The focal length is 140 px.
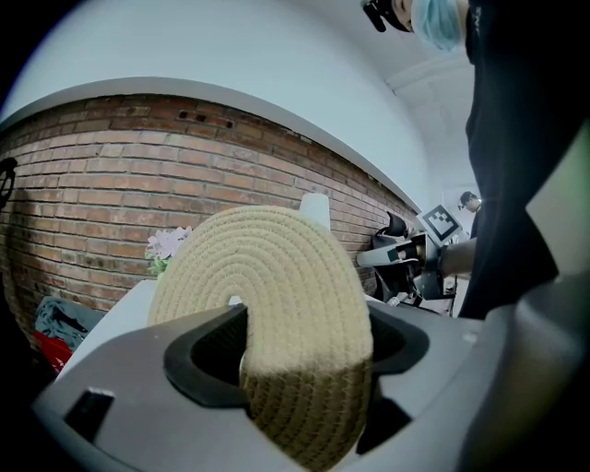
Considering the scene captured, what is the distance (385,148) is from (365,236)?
693mm

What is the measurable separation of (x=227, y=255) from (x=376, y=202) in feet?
3.991

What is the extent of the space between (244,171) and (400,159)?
1333mm

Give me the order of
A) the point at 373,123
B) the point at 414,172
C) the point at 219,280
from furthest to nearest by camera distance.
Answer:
the point at 414,172, the point at 373,123, the point at 219,280

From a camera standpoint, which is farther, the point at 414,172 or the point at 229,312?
the point at 414,172

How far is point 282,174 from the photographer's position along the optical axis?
598 mm

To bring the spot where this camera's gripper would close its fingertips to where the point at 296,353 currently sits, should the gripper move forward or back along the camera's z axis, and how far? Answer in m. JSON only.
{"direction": "back", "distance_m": 0.029}

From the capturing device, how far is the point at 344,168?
807 mm

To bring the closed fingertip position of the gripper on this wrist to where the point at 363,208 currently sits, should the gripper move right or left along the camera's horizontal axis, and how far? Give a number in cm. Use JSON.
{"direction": "right", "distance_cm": 46.7}

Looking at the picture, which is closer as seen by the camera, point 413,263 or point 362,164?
point 413,263

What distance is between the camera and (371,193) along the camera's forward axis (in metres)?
0.999

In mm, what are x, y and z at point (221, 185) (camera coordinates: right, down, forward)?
(-290, -192, 470)

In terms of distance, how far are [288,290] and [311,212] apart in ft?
1.535

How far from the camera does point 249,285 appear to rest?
100mm

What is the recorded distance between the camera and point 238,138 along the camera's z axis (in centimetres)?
47.5

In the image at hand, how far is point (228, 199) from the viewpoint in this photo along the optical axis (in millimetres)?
489

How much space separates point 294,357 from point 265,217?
0.107 metres

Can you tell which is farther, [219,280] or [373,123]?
[373,123]

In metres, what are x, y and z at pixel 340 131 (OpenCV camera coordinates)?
(0.209, -0.523, 0.579)

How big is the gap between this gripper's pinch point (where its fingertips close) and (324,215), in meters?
0.478

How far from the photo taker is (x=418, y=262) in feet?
0.617

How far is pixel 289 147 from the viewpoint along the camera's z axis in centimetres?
60.2

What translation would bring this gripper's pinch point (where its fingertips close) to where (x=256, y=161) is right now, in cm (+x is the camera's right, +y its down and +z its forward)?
(-18.3, -36.7, 42.0)

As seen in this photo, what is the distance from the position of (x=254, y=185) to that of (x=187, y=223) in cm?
29.5

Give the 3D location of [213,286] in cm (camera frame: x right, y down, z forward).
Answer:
(-7.0, 4.1, 10.0)

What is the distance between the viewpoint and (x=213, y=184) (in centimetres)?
45.3

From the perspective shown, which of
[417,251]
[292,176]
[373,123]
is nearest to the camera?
[417,251]
